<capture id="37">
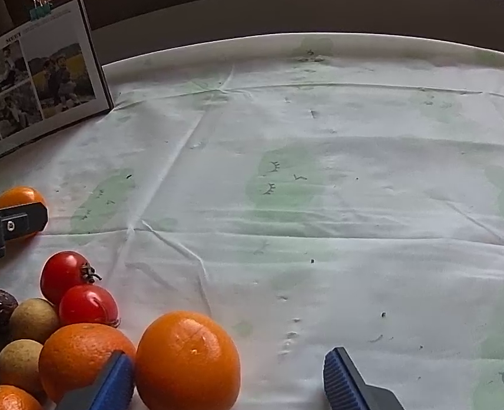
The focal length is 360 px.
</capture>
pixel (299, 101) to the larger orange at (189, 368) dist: 9.6 inches
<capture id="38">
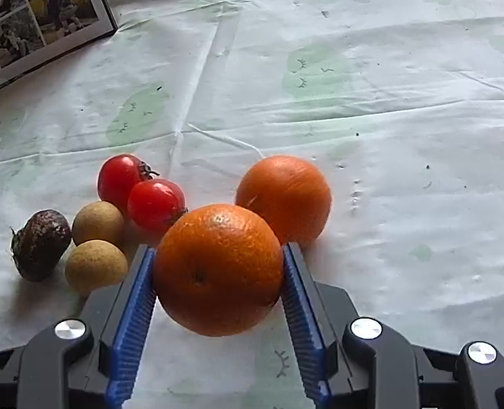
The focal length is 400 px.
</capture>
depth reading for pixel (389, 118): 8.0 inches
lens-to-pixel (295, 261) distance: 4.4 inches
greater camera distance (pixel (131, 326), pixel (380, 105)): pixel (380, 105)
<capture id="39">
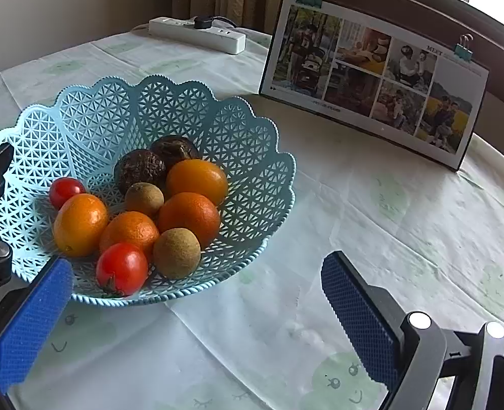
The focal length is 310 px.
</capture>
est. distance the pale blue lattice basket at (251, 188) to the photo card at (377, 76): 9.5 inches
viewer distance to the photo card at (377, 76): 13.4 inches
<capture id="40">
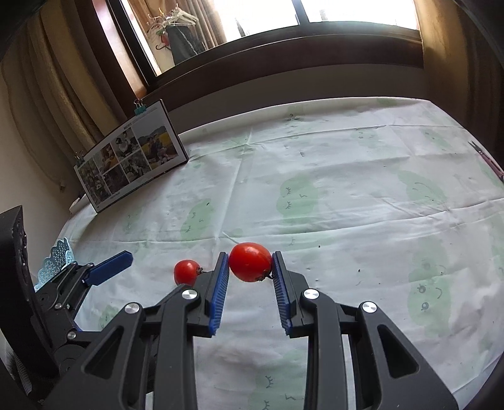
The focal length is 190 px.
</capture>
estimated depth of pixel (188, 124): 27.7 inches
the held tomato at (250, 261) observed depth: 4.5 inches
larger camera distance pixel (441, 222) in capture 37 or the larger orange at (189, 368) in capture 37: pixel (441, 222) in capture 37
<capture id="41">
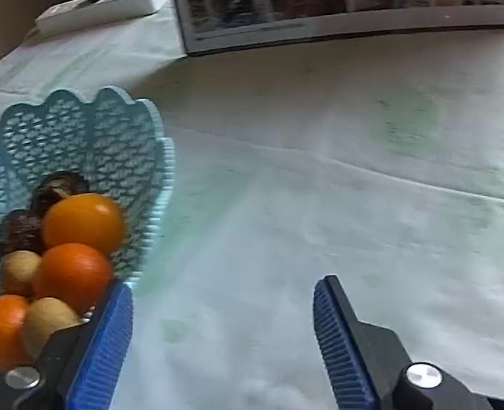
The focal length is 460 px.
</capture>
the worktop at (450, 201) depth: 8.3 inches
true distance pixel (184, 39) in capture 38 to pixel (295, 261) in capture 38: 10.6 inches
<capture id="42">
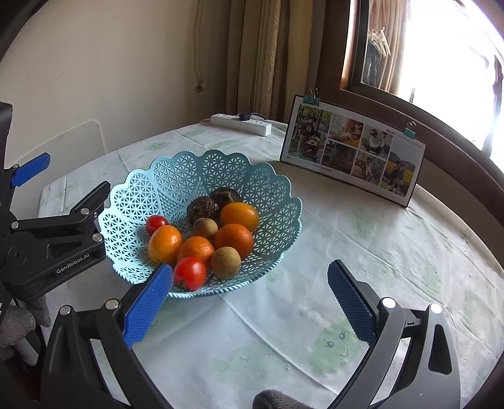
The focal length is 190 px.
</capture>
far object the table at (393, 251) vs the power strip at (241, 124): the power strip
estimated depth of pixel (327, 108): 12.6 inches
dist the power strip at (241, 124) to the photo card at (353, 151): 12.4 inches
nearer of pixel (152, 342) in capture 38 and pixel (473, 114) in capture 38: pixel (152, 342) in capture 38
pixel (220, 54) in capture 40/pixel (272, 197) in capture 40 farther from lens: pixel (220, 54) in capture 40
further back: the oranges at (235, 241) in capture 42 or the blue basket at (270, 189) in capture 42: the blue basket
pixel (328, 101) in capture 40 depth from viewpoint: 13.0 inches
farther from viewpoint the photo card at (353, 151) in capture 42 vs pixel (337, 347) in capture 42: the photo card at (353, 151) in capture 42
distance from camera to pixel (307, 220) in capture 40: 7.3 inches
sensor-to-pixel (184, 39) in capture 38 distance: 12.5 inches
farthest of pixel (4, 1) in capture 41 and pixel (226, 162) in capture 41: pixel (4, 1) in capture 41
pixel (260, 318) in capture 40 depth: 5.3 inches
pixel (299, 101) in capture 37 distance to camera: 11.6 inches
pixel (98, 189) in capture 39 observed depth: 9.0 inches
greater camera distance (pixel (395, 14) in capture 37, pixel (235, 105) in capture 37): pixel (395, 14) in capture 37
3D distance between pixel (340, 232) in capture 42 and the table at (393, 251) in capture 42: 3.8 inches
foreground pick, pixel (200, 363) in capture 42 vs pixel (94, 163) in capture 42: pixel (200, 363) in capture 42
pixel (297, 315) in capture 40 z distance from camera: 2.7 inches
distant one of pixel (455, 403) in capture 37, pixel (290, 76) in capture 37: pixel (290, 76) in capture 37
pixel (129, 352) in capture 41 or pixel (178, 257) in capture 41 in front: pixel (129, 352) in capture 41
